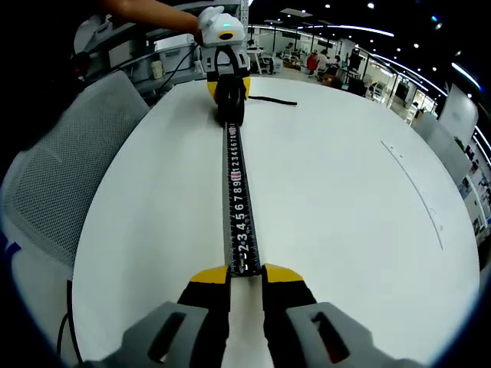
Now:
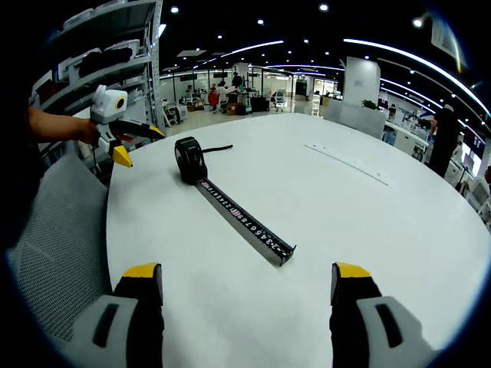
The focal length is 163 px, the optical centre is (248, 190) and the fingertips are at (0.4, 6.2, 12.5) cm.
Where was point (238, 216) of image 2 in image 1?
[234, 182]
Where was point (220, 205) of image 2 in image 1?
[227, 159]
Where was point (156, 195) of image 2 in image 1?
[181, 127]
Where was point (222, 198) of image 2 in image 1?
[236, 152]
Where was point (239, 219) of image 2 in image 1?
[233, 187]
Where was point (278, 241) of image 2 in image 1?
[252, 243]
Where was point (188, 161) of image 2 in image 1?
[228, 97]
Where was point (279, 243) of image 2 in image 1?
[251, 247]
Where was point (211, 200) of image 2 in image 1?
[224, 149]
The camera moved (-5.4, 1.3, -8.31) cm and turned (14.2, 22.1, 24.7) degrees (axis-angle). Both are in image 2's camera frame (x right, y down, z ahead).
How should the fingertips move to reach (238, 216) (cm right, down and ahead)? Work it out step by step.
Match in image 1: (234, 182)
Lens distortion: small
With the camera's turn undone = (234, 182) rotated by (-14.2, -22.1, -24.7) degrees = (173, 246)
Shift in x = 173 - 238 = -65 px
Pixels from centre = 173 - 248 = -75 px
Depth = (focal length * move right - pixels from centre * move ahead) / shift = (163 * (-5.4) - (-75) * (-8.31)) / (-65) = (-880.2 - 623.25) / (-65) = -1503.45 / (-65) = 23.1 cm
Right of the camera = (x - centre x) * depth / focal length = (238 - 248) * 23.1 / 163 = -1.4 cm
Down from the camera = (y - centre y) * depth / focal length = (216 - 190) * 23.1 / 163 = 3.7 cm
From the fingertips = (right, down, depth) - fingertips = (-1.4, 3.7, 23.1) - (0.4, 6.2, 12.5) = (-1.8, -2.5, 10.6) cm
Between the fingers? no
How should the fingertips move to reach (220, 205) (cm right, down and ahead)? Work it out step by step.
Match in image 1: (227, 159)
Lens distortion: small
With the camera's turn undone = (227, 159) rotated by (-14.2, -22.1, -24.7) degrees = (154, 226)
Shift in x = 154 - 220 = -66 px
Pixels from centre = 154 - 248 = -94 px
Depth = (focal length * move right - pixels from centre * move ahead) / shift = (163 * (-5.4) - (-94) * (-8.31)) / (-66) = (-880.2 - 781.14) / (-66) = -1661.34 / (-66) = 25.2 cm
Right of the camera = (x - centre x) * depth / focal length = (220 - 248) * 25.2 / 163 = -4.3 cm
Down from the camera = (y - centre y) * depth / focal length = (205 - 190) * 25.2 / 163 = 2.3 cm
From the fingertips = (right, down, depth) - fingertips = (-4.3, 2.3, 25.2) - (0.4, 6.2, 12.5) = (-4.7, -3.9, 12.7) cm
Between the fingers? no
